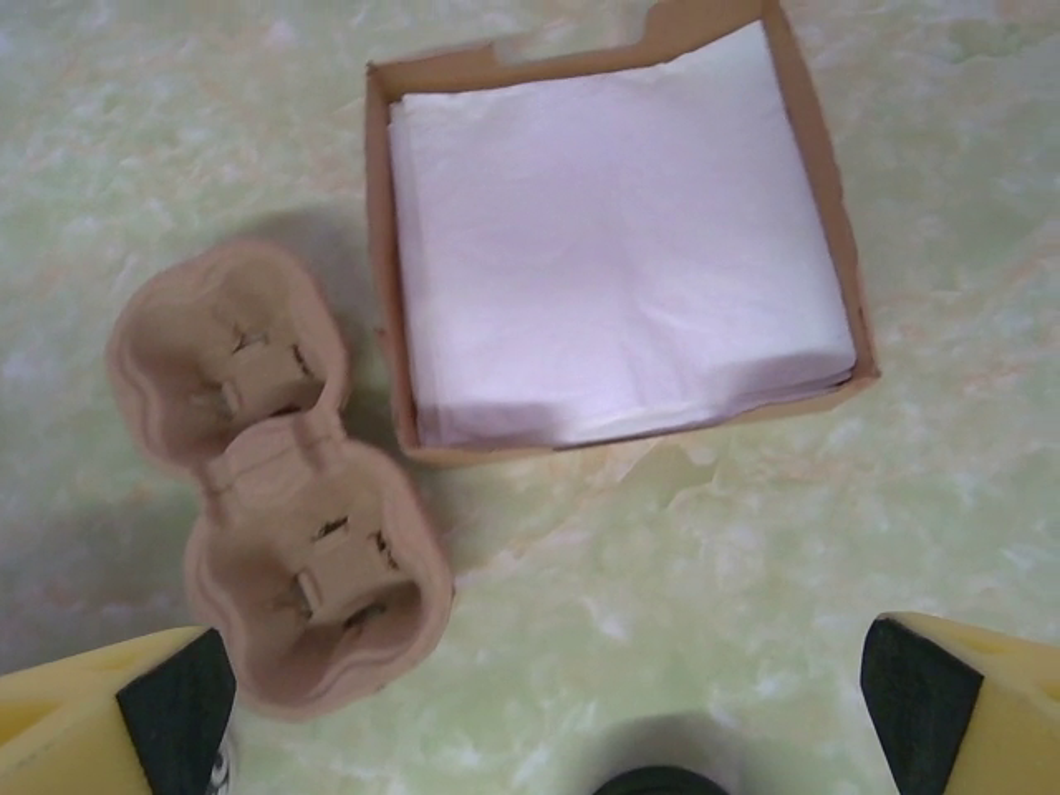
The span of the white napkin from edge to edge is 20.8 cm.
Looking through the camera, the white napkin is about 32.3 cm away.
